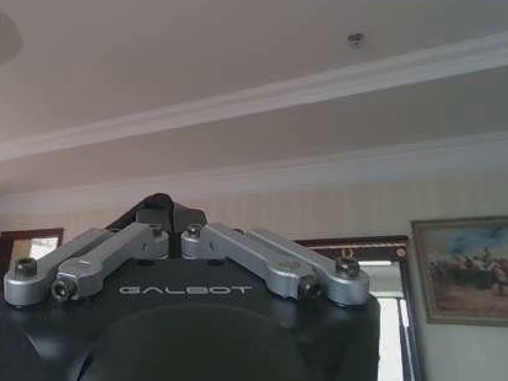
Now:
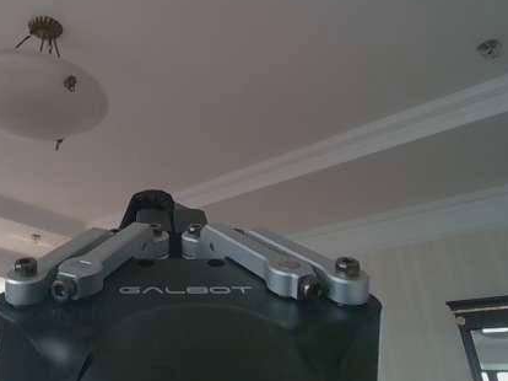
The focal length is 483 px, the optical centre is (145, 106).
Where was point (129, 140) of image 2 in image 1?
[39, 75]
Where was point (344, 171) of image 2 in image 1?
[228, 126]
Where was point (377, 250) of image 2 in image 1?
[247, 194]
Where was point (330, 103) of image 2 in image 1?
[224, 67]
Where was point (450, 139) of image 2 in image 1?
[317, 110]
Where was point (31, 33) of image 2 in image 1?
out of view
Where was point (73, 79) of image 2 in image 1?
out of view
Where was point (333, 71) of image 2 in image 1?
[229, 40]
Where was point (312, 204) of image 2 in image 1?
[198, 151]
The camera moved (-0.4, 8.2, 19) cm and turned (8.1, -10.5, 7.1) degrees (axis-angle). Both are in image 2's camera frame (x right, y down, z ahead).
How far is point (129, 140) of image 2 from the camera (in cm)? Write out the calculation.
In image 1: (39, 75)
Lens distortion: small
Without the rotation = (39, 75) rotated by (-8.1, 10.5, -7.1) degrees = (130, 151)
Parallax in y = 151 − 140 = 11 px
Pixels from centre = 151 − 106 = 45 px
Depth = (focal length × move down − pixels from centre × move ahead) ÷ parallax = (483 × 8.2 − 45 × 19) ÷ 11 = (3960.6 − 855) ÷ 11 = 3105.6 ÷ 11 = 282.3 cm
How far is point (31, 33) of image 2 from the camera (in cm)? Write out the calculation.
In image 1: out of view, so can't triangulate
Depth ≈ 205.0 cm
